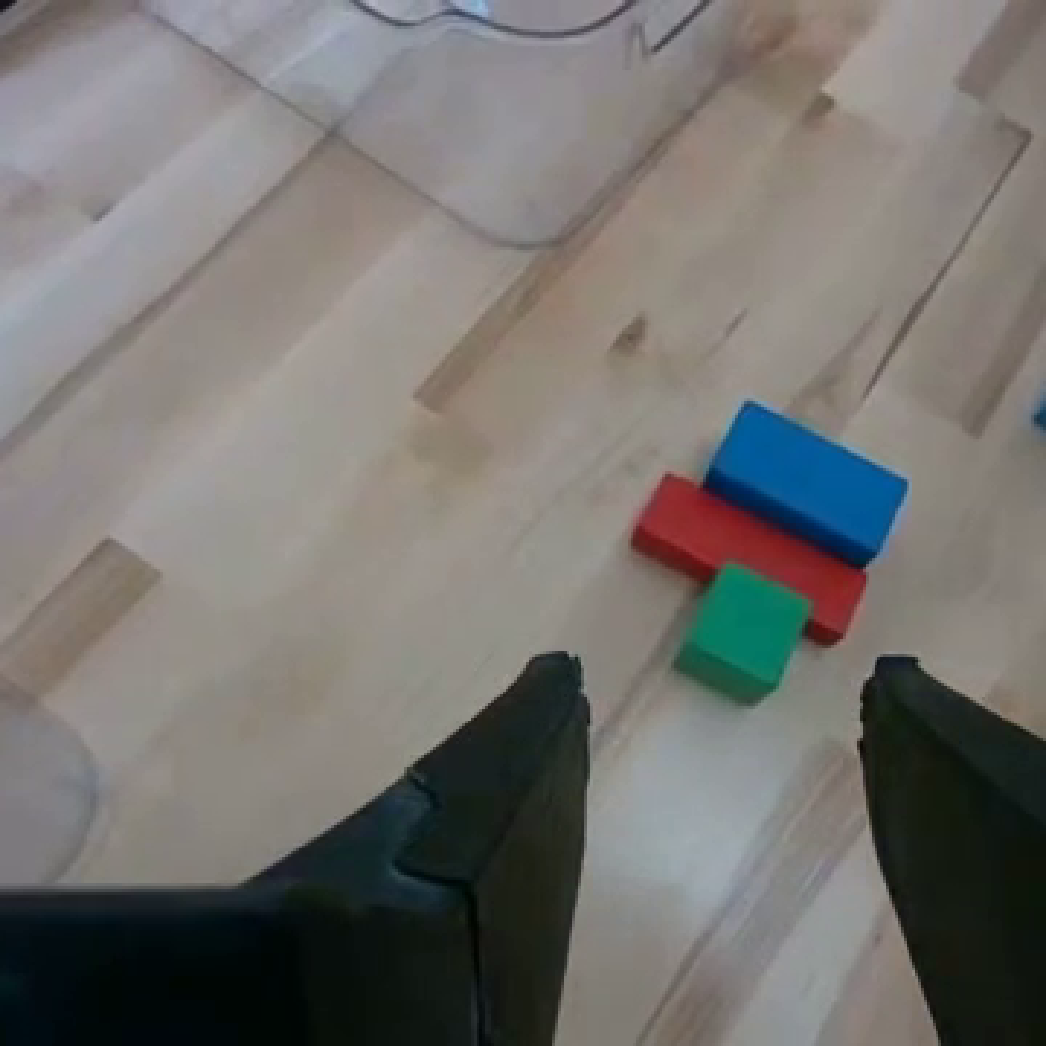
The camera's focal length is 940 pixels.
Sharing only one half of the picture, right or left, which half would mostly show the green block @ [753, 611]?
a: right
b: left
a
For a grab at the centre of this view, which way would the grab be too far relative to the blue block @ [785, 475], left or right?
a: left
b: right
a
